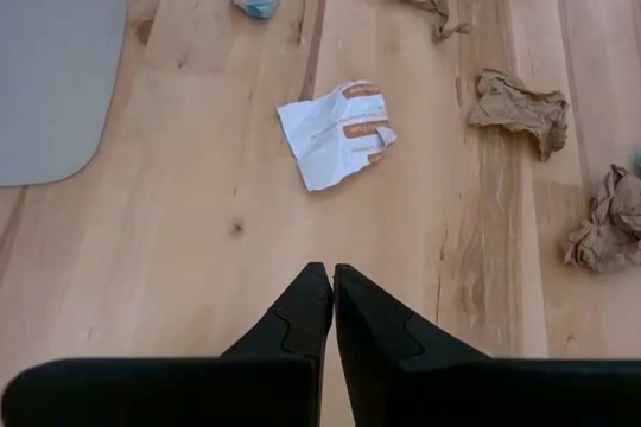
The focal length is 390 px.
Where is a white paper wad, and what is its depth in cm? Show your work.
Location: (336, 126)
Endpoints: (292, 151), (387, 117)
Apparent size = √((387 − 292)² + (151 − 117)²) = 101 px
Real size ≈ 7.6 cm
Depth = focal length × real size ÷ apparent size = 390 × 7.6 ÷ 101 = 29.3 cm
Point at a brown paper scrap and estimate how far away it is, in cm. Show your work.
Location: (513, 107)
Endpoints: (479, 101), (565, 131)
Apparent size = √((565 − 479)² + (131 − 101)²) = 91 px
Real size ≈ 7.0 cm
Depth = focal length × real size ÷ apparent size = 390 × 7.0 ÷ 91 = 30.0 cm
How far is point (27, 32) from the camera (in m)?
0.276
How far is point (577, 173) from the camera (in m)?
0.305
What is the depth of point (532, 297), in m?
0.265
